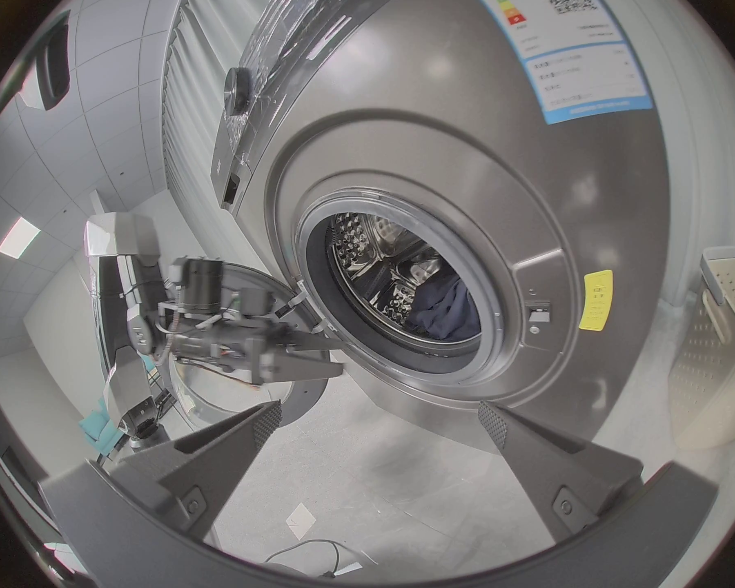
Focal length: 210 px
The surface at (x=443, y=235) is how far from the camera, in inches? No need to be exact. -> 6 inches
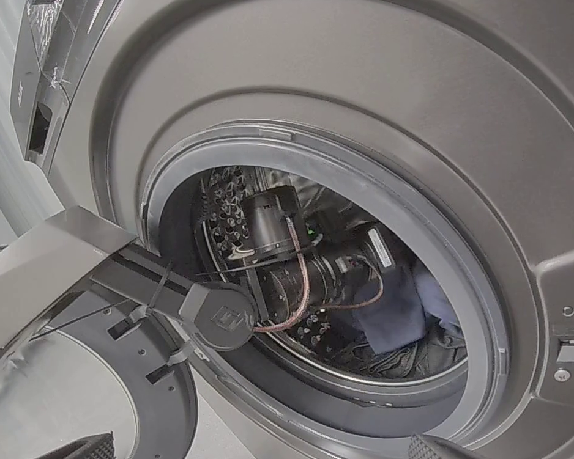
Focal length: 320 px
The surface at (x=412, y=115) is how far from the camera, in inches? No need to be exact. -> 5 inches
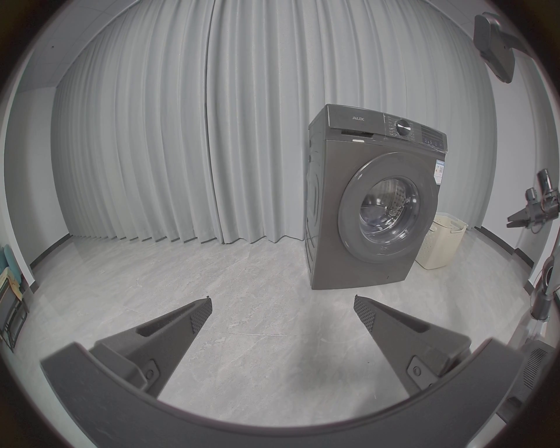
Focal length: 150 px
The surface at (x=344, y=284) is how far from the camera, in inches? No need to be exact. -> 29 inches
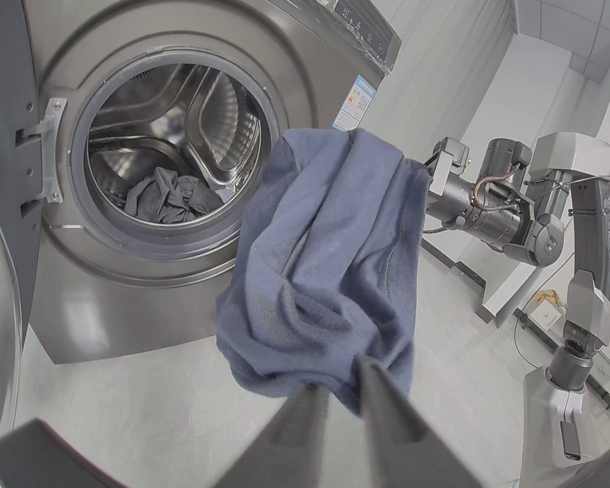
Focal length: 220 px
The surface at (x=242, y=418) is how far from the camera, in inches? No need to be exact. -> 17 inches
